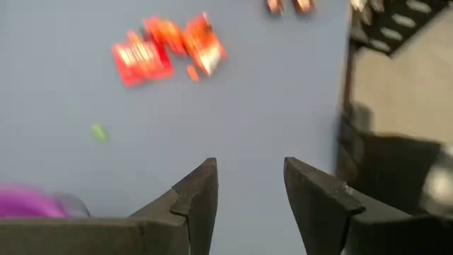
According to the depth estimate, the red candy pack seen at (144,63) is 384mm from the camera.
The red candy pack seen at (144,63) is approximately 81mm in width.
